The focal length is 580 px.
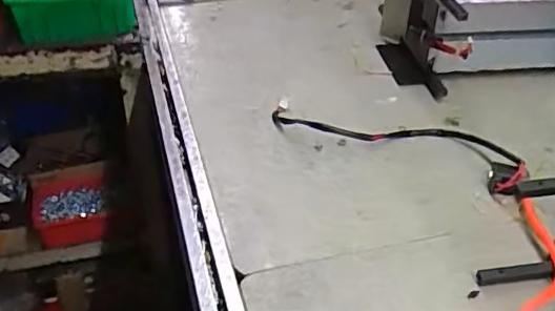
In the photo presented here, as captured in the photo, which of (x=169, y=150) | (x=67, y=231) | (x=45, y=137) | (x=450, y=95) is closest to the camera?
(x=169, y=150)

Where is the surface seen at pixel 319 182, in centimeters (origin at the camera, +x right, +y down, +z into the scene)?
(4.7, 3.1, 66.8)

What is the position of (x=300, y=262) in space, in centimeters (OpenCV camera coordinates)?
(2.2, 10.5, 57.5)

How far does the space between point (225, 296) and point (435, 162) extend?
0.318m

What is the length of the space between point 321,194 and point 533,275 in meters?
0.229

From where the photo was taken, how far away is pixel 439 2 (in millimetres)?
778

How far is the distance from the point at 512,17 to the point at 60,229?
832 millimetres

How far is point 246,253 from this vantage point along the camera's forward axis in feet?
1.899

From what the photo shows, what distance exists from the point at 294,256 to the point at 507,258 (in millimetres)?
212

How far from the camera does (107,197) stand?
115.2 cm

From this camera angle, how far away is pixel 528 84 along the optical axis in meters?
0.872

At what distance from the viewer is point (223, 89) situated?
2.649 ft

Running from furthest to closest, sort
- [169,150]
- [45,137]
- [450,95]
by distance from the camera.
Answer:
1. [45,137]
2. [450,95]
3. [169,150]

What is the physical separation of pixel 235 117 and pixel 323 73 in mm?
158

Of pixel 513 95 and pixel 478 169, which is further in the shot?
pixel 513 95

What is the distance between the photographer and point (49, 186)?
45.40 inches

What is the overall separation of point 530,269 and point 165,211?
658 mm

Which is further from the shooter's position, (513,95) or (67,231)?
(67,231)

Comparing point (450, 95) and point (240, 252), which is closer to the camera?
point (240, 252)

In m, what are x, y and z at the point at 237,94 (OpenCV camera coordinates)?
(-0.055, -0.083, 0.790)

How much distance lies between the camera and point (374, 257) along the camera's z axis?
1.899 ft

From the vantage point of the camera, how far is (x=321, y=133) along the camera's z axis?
715 millimetres

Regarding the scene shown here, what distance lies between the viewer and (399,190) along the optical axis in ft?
2.179
